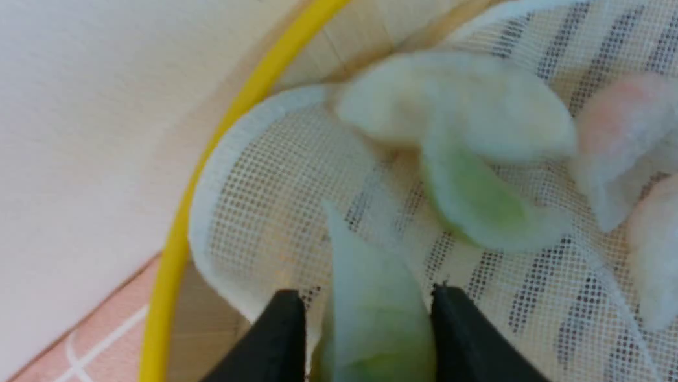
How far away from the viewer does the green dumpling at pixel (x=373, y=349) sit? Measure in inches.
3.8 in
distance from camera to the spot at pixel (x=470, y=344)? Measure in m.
0.091 m
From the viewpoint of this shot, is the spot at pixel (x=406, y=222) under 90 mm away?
no
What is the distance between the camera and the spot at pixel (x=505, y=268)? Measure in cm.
16.4 cm
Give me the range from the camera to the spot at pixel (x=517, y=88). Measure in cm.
16.1 cm
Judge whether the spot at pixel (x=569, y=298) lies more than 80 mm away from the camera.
yes
